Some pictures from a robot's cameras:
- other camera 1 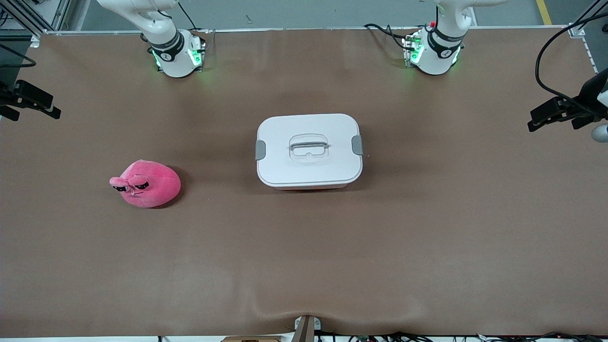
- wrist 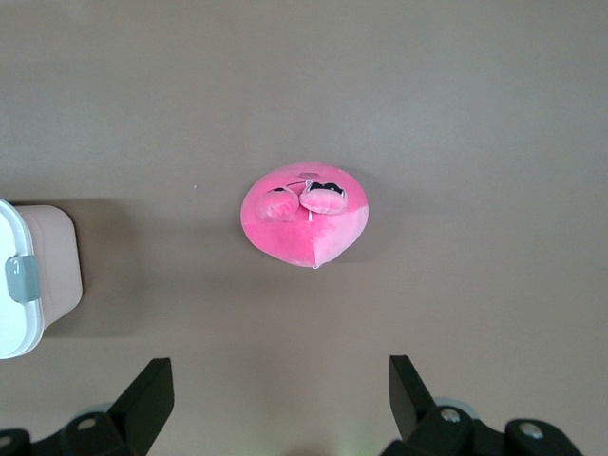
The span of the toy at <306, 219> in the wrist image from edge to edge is 17.0 centimetres.
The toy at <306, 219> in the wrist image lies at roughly 47.0 centimetres from the camera.
